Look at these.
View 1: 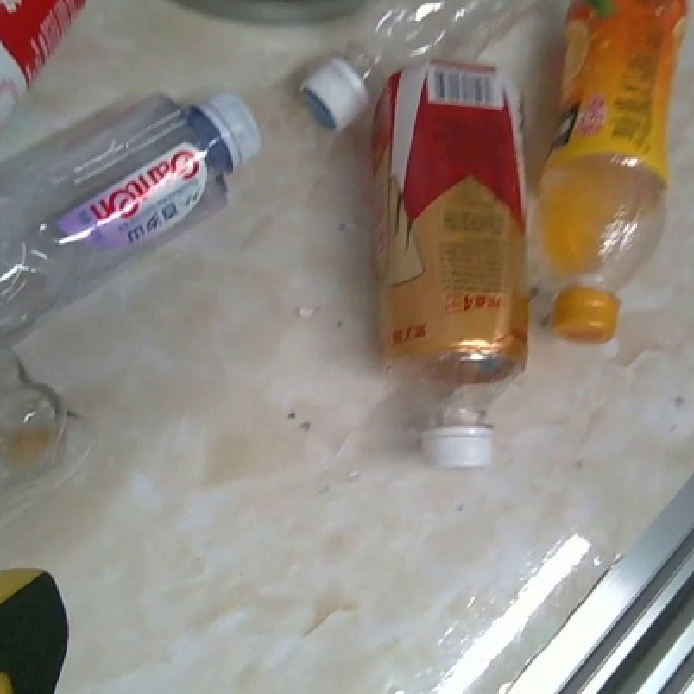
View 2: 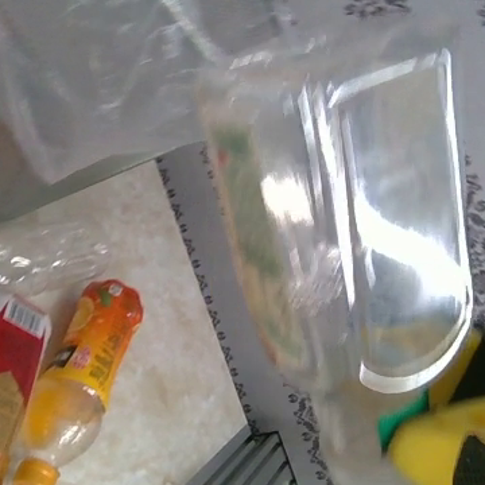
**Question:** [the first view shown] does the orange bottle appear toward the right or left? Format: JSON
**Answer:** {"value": "right"}

